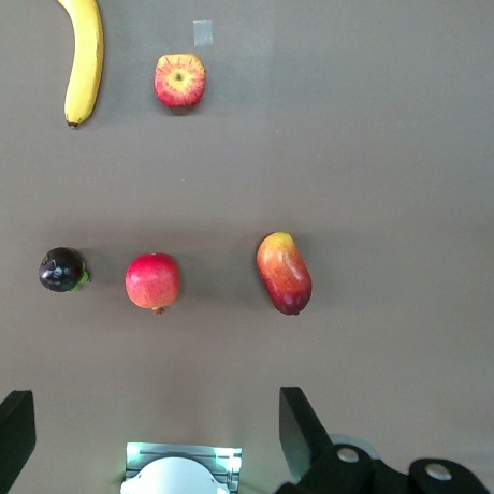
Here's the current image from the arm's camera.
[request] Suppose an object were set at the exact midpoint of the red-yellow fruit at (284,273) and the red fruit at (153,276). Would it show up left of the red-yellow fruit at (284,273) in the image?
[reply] Yes
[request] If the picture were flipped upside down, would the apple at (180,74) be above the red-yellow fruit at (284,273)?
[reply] No
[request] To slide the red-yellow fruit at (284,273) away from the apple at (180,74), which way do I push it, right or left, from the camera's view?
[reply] Right
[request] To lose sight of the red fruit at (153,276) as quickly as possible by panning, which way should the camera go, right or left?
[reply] Right
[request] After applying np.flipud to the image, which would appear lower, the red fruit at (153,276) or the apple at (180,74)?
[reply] The apple
